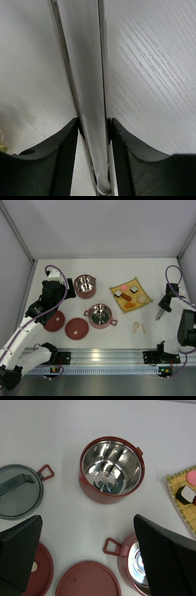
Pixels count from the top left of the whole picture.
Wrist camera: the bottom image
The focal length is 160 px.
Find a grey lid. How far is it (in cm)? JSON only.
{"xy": [13, 496], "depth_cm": 38.6}
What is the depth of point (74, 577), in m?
0.358
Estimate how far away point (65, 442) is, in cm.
45.7
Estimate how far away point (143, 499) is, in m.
0.432
